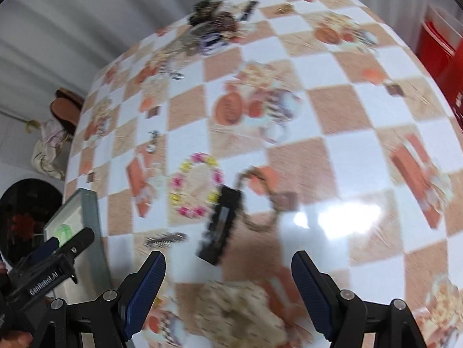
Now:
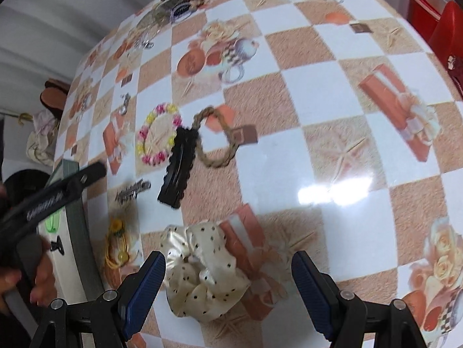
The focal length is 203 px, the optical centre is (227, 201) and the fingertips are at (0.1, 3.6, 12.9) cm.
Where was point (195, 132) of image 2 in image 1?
[239, 193]
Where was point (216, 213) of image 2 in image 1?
[257, 274]
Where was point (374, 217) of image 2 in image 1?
[390, 279]
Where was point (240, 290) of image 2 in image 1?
[275, 339]
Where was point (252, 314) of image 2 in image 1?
out of view
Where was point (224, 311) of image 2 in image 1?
out of view
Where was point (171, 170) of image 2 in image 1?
[213, 230]
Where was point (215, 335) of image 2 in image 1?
out of view
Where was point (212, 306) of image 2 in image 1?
out of view
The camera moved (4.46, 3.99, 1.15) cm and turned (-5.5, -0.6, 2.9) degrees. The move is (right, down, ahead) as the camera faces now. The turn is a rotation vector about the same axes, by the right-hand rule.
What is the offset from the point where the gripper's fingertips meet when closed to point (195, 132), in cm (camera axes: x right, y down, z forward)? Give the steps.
Match in image 1: (239, 193)
Lens distortion: small
Without the rotation = (239, 193) rotated by (5.5, 0.6, -2.9) degrees = (240, 173)
Shift in x = 240 − 195 = 45 px
Pixels from centre = 240 − 227 = 13 px
Depth = (focal length × move right − pixels from centre × move ahead) ÷ shift = (203 × 4.46 − 13 × 1.15) ÷ 45 = (905.38 − 14.95) ÷ 45 = 890.43 ÷ 45 = 19.8 cm
Right of the camera ≈ -3.3 cm
Down from the camera ≈ -7.1 cm
From the fingertips = (right, down, depth) − fingertips = (-3.3, -7.1, 19.8) − (0.1, 3.6, 12.9) = (-3.4, -10.7, 6.9) cm
If I closed now, would that point be between the fingertips? no
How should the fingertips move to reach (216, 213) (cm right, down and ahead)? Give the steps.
Match in image 1: (257, 274)
Lens distortion: small
Without the rotation = (257, 274) rotated by (5.5, 0.6, -2.9) degrees = (261, 251)
Shift in x = 261 − 216 = 45 px
Pixels from centre = 261 − 227 = 34 px
Depth = (focal length × move right − pixels from centre × move ahead) ÷ shift = (203 × 4.46 − 34 × 1.15) ÷ 45 = (905.38 − 39.1) ÷ 45 = 866.28 ÷ 45 = 19.3 cm
Right of the camera = (x − centre x) × depth ÷ focal length = (216 − 227) × 19.3 ÷ 203 = -1.0 cm
Down from the camera = (y − centre y) × depth ÷ focal length = (213 − 201) × 19.3 ÷ 203 = 1.1 cm
From the fingertips = (right, down, depth) − fingertips = (-1.0, 1.1, 19.3) − (0.1, 3.6, 12.9) = (-1.1, -2.5, 6.4) cm
If I closed now, would that point be between the fingertips? no
